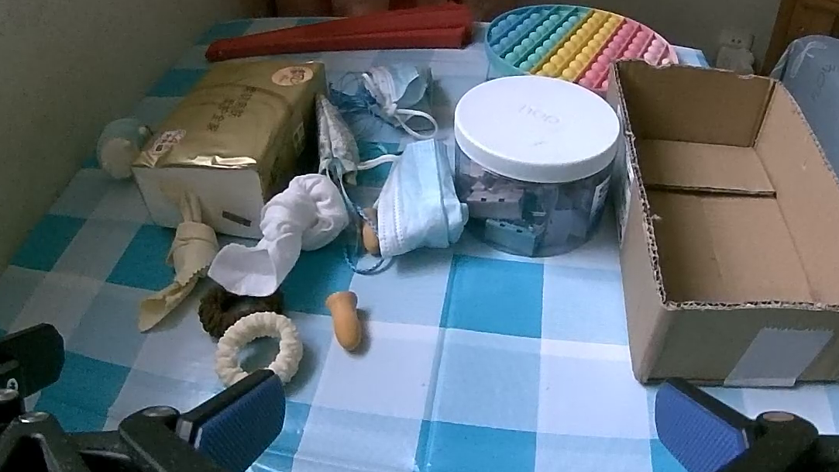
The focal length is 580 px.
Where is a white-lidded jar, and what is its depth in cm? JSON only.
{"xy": [537, 142], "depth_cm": 31.7}
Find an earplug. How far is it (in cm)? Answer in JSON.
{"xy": [343, 303], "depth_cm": 30.2}
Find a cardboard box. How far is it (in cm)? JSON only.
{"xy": [752, 278], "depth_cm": 33.6}
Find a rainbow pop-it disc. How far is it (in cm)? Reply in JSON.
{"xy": [558, 41], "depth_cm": 55.0}
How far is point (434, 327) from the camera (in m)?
0.31
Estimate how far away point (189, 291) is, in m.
0.31
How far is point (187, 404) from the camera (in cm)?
26.5
